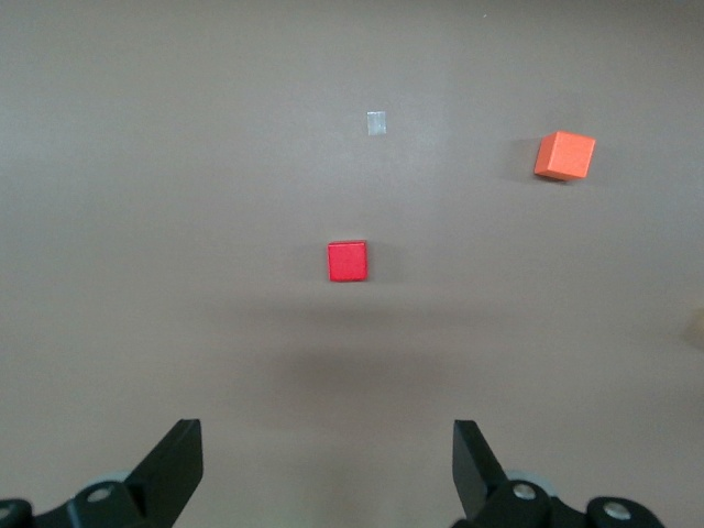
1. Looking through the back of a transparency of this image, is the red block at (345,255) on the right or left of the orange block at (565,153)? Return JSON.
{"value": "right"}
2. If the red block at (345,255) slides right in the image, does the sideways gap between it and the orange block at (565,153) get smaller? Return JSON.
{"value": "yes"}
